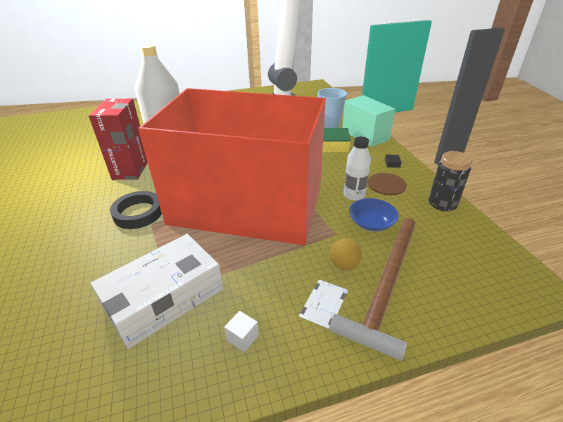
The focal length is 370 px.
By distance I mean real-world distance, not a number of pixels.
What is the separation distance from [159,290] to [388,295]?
0.358 metres

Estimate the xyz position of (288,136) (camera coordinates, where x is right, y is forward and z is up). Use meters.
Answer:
(0.016, 0.798, 0.162)

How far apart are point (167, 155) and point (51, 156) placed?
21.99 inches

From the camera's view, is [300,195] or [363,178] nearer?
[300,195]

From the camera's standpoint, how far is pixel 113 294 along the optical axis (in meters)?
0.546

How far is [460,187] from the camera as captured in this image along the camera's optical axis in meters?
0.748

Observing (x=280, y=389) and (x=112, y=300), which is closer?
(x=280, y=389)

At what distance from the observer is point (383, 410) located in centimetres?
109.3

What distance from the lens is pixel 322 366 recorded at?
519 millimetres

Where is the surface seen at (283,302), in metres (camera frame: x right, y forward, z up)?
(0.003, 0.607, -0.153)

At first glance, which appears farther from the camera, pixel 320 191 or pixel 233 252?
pixel 320 191

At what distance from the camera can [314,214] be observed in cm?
79.1

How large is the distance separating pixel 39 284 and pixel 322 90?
34.32 inches

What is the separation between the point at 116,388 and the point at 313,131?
483mm

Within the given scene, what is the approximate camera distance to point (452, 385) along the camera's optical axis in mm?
1150

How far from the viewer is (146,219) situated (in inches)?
29.93

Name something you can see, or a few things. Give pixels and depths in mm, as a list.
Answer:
- ball (345, 254): 626 mm
- box (368, 119): 995 mm
- block (393, 161): 926 mm
- bottle (357, 169): 778 mm

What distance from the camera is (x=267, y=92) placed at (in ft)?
4.491
